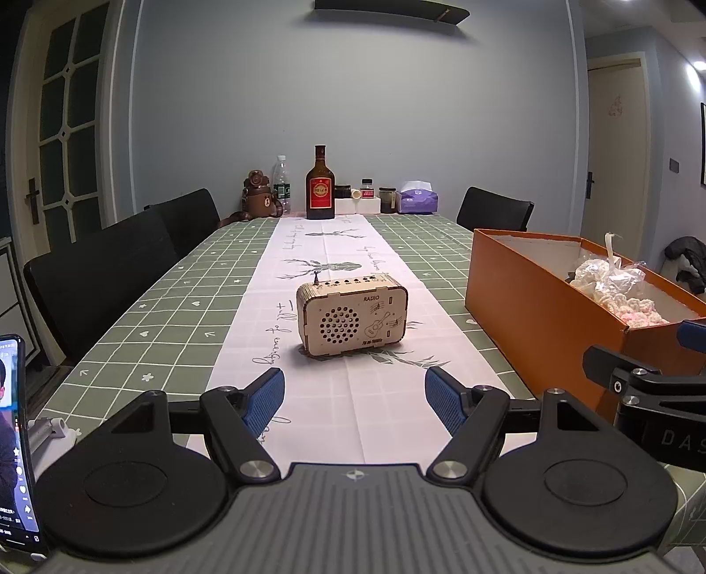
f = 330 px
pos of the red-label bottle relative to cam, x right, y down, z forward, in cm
(-11.4, -34.6, 105.4)
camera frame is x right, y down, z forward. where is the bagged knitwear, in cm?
(32.1, -1.8, 32.1)
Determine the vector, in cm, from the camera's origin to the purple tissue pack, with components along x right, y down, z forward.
(23.6, -35.1, 118.8)
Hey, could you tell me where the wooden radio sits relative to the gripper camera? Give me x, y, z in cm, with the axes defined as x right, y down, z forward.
(-0.3, 2.7, 34.3)
